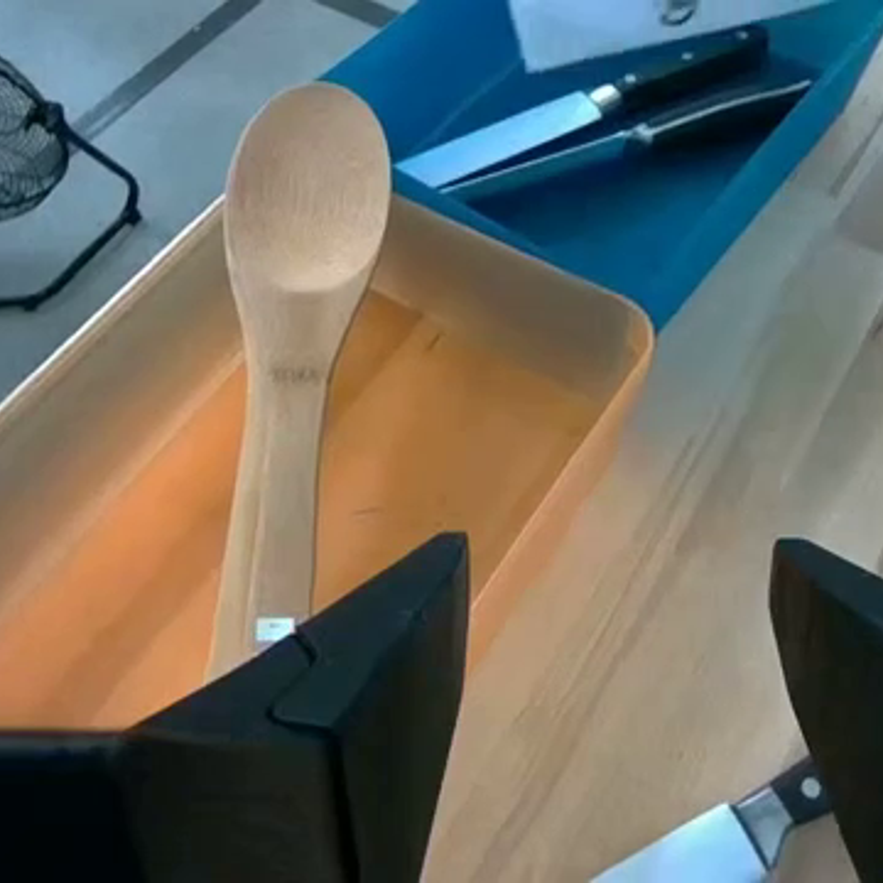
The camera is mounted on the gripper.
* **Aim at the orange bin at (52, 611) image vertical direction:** Down
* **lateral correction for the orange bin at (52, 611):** 209 millimeters to the left
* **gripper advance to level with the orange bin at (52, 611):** 176 millimeters
